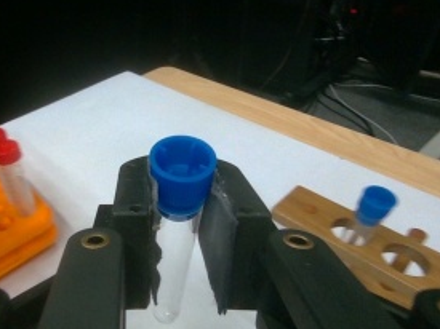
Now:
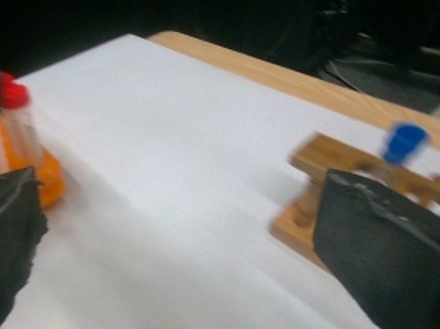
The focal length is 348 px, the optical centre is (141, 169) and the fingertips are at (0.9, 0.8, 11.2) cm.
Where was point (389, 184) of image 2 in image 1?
[366, 243]
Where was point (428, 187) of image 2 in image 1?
[404, 246]
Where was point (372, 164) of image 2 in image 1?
[352, 221]
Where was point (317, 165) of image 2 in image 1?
[295, 220]
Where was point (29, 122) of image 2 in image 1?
[21, 173]
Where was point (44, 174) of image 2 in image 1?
[35, 223]
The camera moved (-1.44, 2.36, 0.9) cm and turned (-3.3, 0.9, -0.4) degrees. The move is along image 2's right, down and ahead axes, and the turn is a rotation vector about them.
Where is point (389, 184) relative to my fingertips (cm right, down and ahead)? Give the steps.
In image 1: (366, 243)
Lens distortion: small
Without the rotation = (366, 243) rotated by (3.3, -0.9, 0.4) degrees = (356, 223)
Shift in y = 223 - 184 = 39 px
Pixels from centre = 223 - 169 = 54 px
Depth = (focal length * move down - pixels from centre * move ahead) / shift = (348 * 2.36 - 54 * 0.9) / 39 = (821.28 - 48.6) / 39 = 772.68 / 39 = 19.8 cm
Right of the camera ≈ 14.3 cm
Down from the camera ≈ 0.8 cm
Offset = (right, down, depth) - fingertips = (14.3, 0.8, 19.8) - (0.9, 0.8, 11.2) = (13.4, 0.0, 8.6) cm
Between the fingers? no
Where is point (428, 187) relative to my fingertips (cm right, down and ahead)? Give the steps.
In image 1: (404, 246)
Lens distortion: small
Without the rotation = (404, 246) rotated by (3.3, -0.9, 0.4) degrees = (392, 226)
Shift in y = 226 - 187 = 39 px
Pixels from centre = 226 - 169 = 57 px
Depth = (focal length * move down - pixels from centre * move ahead) / shift = (348 * 2.36 - 57 * 0.9) / 39 = (821.28 - 51.3) / 39 = 769.98 / 39 = 19.7 cm
Right of the camera ≈ 16.4 cm
Down from the camera ≈ 1.0 cm
Offset = (right, down, depth) - fingertips = (16.4, 1.0, 19.7) - (0.9, 0.8, 11.2) = (15.5, 0.2, 8.5) cm
Between the fingers? no
